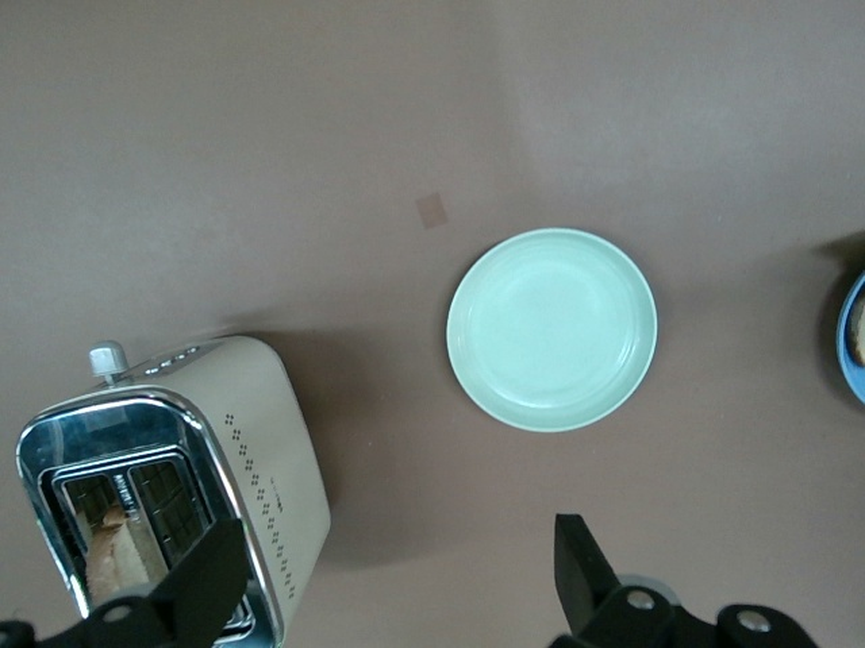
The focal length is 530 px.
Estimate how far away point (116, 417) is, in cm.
36.2
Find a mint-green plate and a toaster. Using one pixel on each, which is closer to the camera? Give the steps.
Mint-green plate: at (554, 316), depth ~ 51.3 cm
Toaster: at (191, 439), depth ~ 36.4 cm
Compare the depths: 36.4 < 51.3
Answer: toaster
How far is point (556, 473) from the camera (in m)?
0.559
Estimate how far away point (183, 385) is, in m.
0.382
